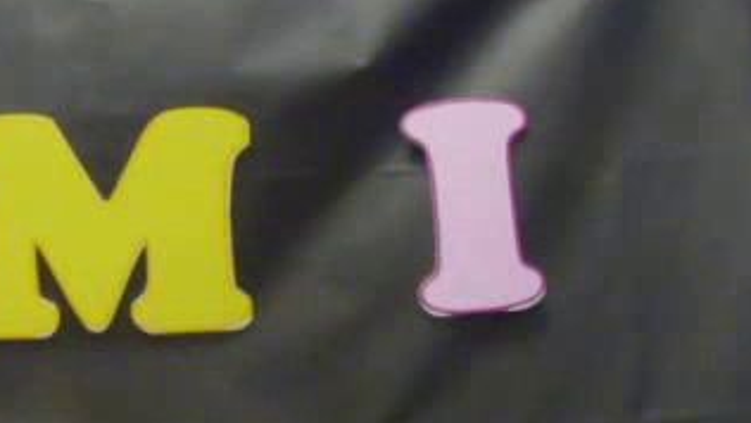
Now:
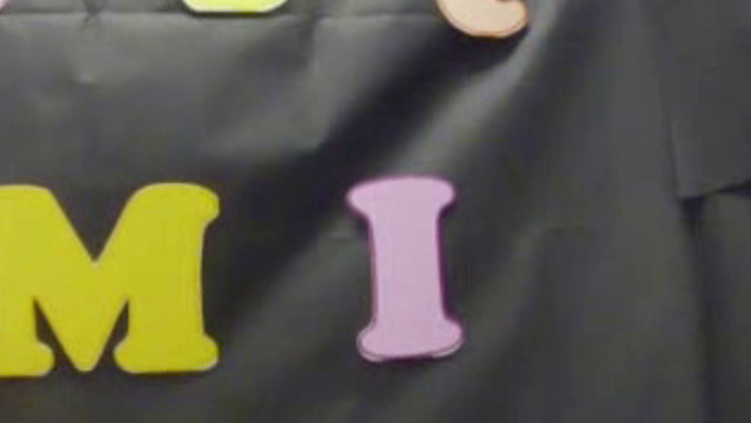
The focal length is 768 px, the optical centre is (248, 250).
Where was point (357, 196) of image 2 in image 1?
[412, 123]
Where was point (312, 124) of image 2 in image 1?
[357, 41]
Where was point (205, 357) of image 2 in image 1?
[238, 314]
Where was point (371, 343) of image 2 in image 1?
[436, 296]
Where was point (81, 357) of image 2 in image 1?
[93, 315]
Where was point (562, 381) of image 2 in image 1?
[659, 338]
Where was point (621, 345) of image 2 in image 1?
[725, 295]
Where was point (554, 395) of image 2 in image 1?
[651, 355]
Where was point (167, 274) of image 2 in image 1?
[191, 215]
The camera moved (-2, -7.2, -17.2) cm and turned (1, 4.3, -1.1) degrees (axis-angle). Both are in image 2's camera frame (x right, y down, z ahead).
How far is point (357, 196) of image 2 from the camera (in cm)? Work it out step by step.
In image 1: (412, 123)
Lens distortion: too large to triangulate
Estimated depth ≈ 114.0 cm
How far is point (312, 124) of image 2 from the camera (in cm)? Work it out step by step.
In image 1: (357, 41)
Lens distortion: too large to triangulate
Estimated depth ≈ 114.8 cm
